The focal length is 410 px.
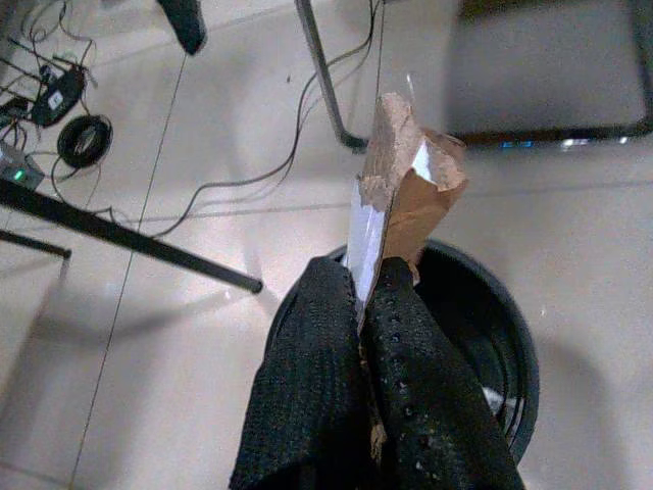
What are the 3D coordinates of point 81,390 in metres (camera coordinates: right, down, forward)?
(-0.545, 0.330, 0.894)

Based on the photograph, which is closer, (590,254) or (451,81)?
(590,254)

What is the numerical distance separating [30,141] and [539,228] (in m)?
1.471

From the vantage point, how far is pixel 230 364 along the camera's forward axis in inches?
30.17

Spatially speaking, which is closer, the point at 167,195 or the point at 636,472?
the point at 636,472

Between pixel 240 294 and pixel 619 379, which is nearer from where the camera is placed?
pixel 619 379

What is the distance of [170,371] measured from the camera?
816 millimetres

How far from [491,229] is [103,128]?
105.3 centimetres

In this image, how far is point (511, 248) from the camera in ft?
2.075

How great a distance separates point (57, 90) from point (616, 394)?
1.601m

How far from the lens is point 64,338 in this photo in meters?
0.959

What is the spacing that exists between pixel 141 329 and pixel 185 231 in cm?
23.0

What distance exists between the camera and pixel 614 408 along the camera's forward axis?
52.4 centimetres

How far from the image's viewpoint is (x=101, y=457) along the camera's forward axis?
0.825 meters

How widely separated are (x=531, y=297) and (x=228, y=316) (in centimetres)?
53.7

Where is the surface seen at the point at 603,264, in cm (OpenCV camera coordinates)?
(39.3, 3.5, 58.0)

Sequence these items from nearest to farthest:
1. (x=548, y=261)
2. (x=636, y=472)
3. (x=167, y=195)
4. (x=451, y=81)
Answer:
(x=636, y=472), (x=548, y=261), (x=451, y=81), (x=167, y=195)

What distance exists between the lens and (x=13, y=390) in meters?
0.976

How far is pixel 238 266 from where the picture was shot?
2.707 feet

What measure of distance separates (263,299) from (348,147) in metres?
0.336

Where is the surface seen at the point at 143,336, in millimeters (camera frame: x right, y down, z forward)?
(-394, 204, 868)

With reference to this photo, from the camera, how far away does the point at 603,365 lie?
1.784 ft

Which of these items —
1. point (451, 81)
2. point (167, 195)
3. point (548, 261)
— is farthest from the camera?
point (167, 195)
